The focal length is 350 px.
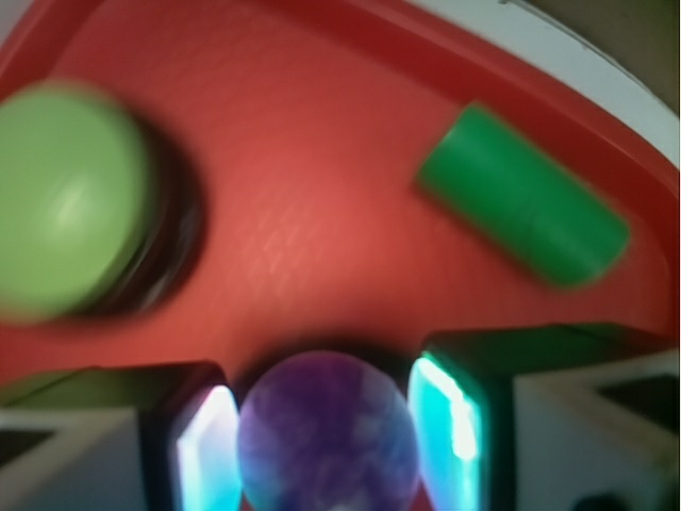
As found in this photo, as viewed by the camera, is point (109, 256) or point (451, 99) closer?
point (109, 256)

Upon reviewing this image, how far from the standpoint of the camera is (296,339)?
0.424 feet

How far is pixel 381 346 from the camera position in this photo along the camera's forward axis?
129 mm

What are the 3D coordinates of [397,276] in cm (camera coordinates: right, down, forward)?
(2.7, 0.6, 13.0)

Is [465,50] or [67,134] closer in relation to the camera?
[67,134]

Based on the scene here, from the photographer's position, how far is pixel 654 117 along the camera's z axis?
0.14 m

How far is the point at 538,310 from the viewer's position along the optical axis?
128mm

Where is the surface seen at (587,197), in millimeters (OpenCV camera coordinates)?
(88, -21, 111)

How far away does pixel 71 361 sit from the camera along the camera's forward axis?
131 millimetres

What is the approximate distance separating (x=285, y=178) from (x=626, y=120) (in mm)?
146

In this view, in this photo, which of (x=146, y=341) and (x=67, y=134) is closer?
(x=67, y=134)

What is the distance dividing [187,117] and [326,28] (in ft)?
0.21

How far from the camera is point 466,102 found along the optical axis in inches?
5.18

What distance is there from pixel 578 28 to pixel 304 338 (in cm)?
17.6

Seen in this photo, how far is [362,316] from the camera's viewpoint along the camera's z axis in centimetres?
12.9

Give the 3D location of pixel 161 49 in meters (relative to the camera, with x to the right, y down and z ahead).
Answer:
(-0.065, -0.085, 0.135)

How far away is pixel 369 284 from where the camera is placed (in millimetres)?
130

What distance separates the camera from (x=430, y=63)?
0.425ft

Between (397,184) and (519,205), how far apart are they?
4.2 cm

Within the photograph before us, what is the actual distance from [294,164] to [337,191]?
1.9 cm

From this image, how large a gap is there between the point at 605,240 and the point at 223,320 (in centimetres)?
13.3
